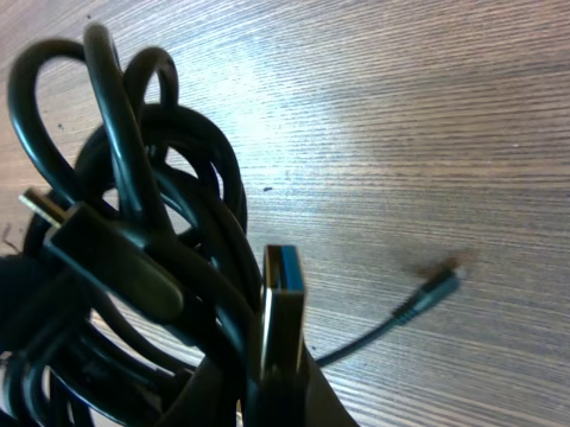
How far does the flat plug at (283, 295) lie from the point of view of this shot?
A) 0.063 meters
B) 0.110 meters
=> A
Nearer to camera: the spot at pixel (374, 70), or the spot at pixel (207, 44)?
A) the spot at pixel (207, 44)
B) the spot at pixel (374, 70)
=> B
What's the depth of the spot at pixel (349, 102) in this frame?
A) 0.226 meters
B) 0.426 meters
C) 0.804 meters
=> A
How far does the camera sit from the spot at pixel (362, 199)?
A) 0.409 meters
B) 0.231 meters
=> B
